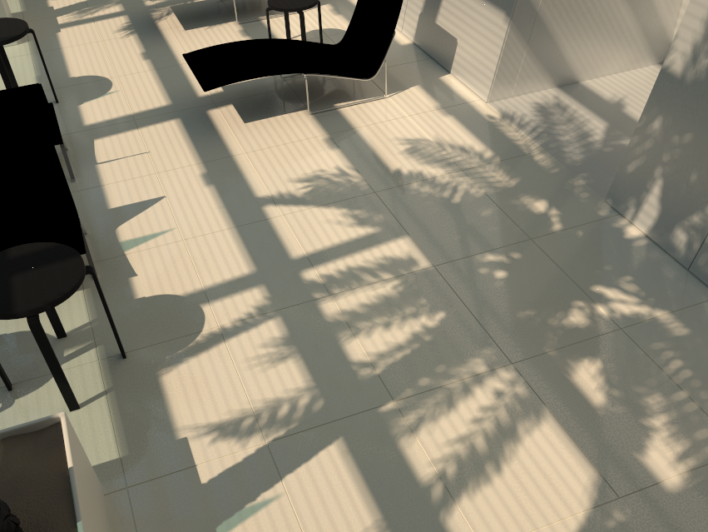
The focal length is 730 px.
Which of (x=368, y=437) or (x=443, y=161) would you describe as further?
(x=443, y=161)

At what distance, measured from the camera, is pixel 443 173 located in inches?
256

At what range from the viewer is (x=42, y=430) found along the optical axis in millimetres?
3521

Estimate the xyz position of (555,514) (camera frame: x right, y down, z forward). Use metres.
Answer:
(1.07, 1.30, 3.67)

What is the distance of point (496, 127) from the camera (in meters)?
7.13

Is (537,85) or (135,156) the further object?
(537,85)

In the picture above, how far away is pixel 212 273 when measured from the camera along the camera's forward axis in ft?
18.0

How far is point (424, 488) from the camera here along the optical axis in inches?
151

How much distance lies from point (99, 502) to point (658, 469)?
9.94 feet

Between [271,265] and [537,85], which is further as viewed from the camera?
[537,85]

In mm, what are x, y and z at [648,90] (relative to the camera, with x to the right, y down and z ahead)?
(2918, -1702, 7621)

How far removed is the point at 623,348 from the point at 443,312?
120cm

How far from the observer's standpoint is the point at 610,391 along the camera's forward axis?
14.3 ft

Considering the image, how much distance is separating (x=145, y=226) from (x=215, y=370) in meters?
1.88

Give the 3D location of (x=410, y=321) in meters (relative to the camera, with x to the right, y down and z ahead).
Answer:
(0.39, 0.38, 4.97)

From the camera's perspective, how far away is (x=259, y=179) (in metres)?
6.58

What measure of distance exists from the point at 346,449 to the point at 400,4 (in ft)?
15.5

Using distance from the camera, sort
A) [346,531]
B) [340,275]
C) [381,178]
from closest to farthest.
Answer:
[346,531], [340,275], [381,178]

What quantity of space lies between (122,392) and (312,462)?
1.37 meters

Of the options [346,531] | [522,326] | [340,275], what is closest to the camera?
[346,531]

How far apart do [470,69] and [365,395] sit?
446 cm

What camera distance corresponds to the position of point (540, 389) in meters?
4.41

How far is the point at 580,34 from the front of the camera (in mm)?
7530
